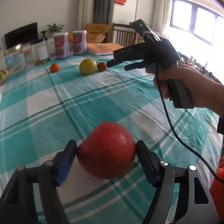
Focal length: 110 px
Q: Pixel (29, 159) — depth? Tell me briefly.
A: 12 cm from the camera.
Q: The tangerine near (54, 67) — depth? Tell me briefly.
A: 29 cm from the camera.
Q: The red apple near (106, 149) — depth? Tell me briefly.
A: 9 cm from the camera.
Q: The yellow-green apple near (88, 66) — depth? Tell me briefly.
A: 28 cm from the camera.
Q: Pixel (179, 158) — depth? Tell me briefly.
A: 15 cm from the camera.
Q: Pixel (108, 108) — depth? Tell me briefly.
A: 21 cm from the camera.
